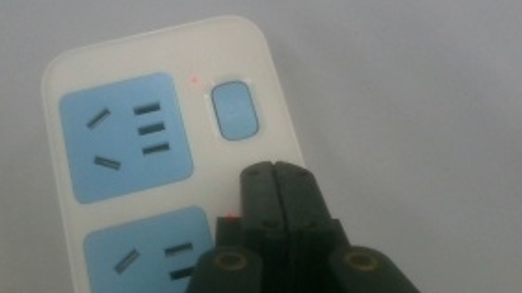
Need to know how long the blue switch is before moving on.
Tip to tip, the blue switch measures about 18 millimeters.
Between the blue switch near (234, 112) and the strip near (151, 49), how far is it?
A string stretched from the strip to the blue switch would measure 33 millimeters.
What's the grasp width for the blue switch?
The span of the blue switch from edge to edge is 12 millimeters.
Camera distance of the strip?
The depth of the strip is 124 millimeters.
